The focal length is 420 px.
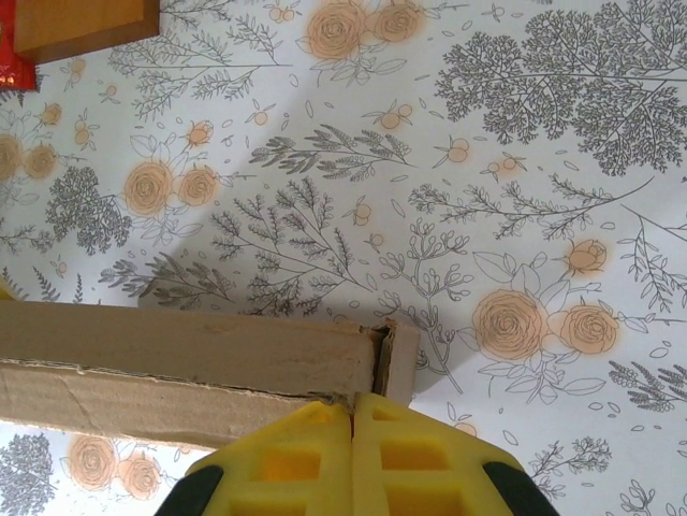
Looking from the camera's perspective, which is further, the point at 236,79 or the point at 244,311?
the point at 236,79

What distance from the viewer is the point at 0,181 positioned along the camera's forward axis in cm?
33.8

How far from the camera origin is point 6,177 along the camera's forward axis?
33.7 cm

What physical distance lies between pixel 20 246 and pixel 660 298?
0.436 metres

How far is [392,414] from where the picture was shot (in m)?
0.080

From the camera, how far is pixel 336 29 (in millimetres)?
282

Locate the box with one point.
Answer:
(183, 360)

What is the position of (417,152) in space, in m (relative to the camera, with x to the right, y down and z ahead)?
(0.043, -0.065, 0.259)

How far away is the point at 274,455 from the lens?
71mm

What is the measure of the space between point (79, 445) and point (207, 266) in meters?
0.158

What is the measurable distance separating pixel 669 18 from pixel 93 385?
327mm

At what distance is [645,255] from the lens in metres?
0.222

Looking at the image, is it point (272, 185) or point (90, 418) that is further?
point (272, 185)

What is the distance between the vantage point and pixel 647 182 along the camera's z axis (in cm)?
22.6

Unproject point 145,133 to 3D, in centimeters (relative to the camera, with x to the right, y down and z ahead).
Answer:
(-15.0, -9.2, 30.9)

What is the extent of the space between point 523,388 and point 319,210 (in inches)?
6.25

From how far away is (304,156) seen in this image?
276 mm

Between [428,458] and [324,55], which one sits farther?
[324,55]
